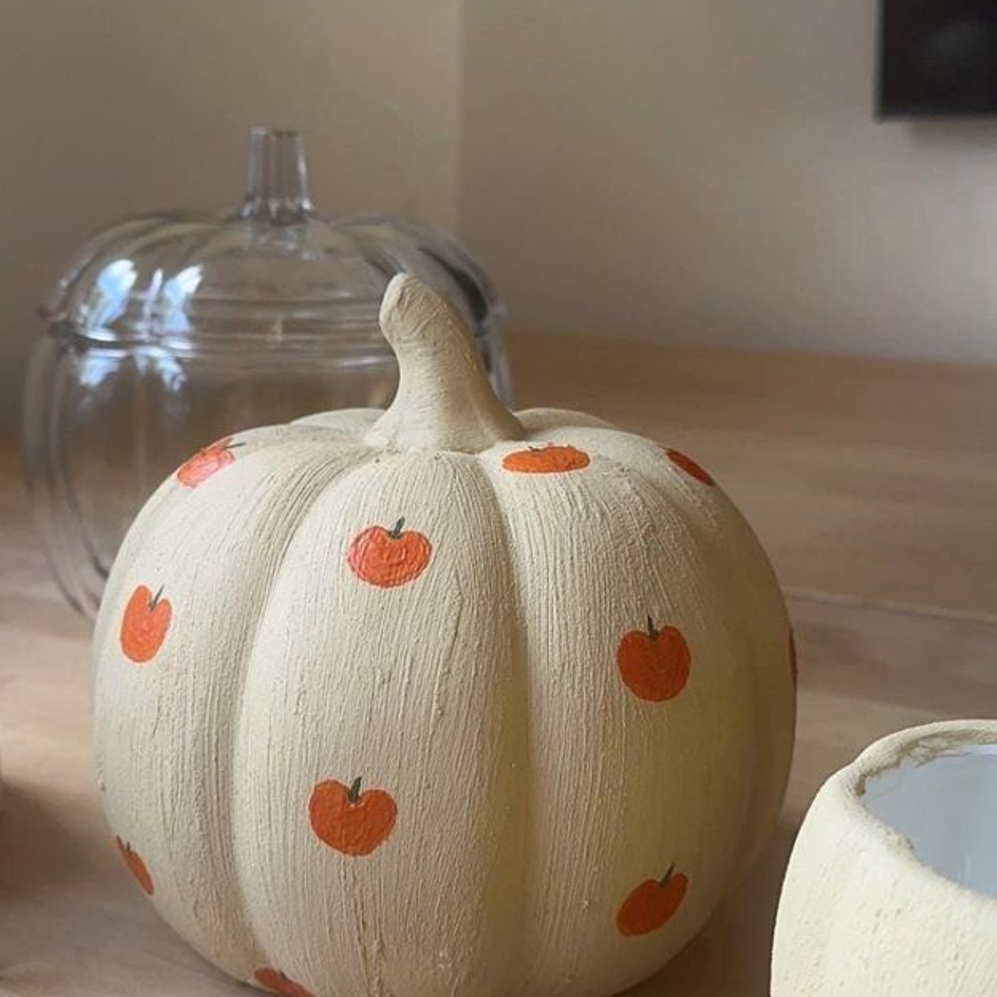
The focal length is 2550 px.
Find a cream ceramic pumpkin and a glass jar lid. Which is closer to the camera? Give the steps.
Cream ceramic pumpkin: at (439, 699), depth ≈ 53.7 cm
Glass jar lid: at (262, 275), depth ≈ 77.6 cm
Compare the depths: 53.7 < 77.6
Closer: cream ceramic pumpkin
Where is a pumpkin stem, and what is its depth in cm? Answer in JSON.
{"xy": [437, 378], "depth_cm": 59.0}
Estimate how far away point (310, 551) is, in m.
0.554
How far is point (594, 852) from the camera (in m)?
0.543
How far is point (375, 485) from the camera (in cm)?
56.2
